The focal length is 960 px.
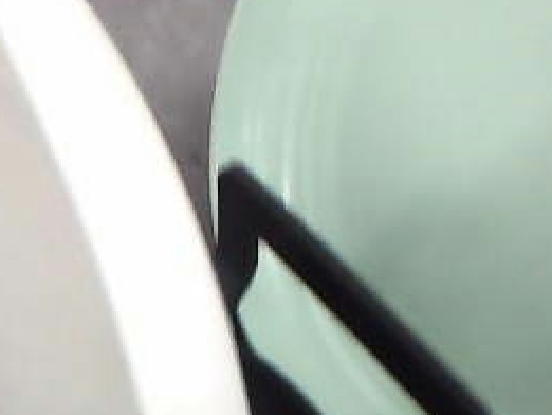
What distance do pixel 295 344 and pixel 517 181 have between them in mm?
80

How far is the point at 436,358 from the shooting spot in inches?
8.64

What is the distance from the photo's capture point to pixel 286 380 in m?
0.280

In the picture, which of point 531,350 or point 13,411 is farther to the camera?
point 531,350

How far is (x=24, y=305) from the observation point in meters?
0.156

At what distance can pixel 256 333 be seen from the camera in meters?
0.290

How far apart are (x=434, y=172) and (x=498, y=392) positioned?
0.217 ft

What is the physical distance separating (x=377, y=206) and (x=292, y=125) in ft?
0.123

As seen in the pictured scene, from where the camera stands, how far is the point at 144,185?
0.090m

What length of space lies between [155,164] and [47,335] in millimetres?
68

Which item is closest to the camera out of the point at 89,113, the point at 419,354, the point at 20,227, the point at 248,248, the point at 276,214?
the point at 89,113

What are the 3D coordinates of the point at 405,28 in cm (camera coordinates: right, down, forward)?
(3.8, -5.3, 29.2)

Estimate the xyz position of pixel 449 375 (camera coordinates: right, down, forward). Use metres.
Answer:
(0.039, 0.038, 0.217)

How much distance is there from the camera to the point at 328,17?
305 mm

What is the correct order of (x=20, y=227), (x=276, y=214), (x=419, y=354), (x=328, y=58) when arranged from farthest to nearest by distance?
1. (x=328, y=58)
2. (x=276, y=214)
3. (x=419, y=354)
4. (x=20, y=227)

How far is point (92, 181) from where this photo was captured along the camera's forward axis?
84 mm

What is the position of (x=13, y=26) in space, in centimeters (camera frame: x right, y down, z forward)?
(-2.4, -1.6, 8.7)

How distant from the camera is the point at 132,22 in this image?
448mm

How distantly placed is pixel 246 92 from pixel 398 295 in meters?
0.081

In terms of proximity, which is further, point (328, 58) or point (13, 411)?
point (328, 58)

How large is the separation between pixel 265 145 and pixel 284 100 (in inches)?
0.61

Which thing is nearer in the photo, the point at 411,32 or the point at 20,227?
the point at 20,227

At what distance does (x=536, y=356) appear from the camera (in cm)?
25.6
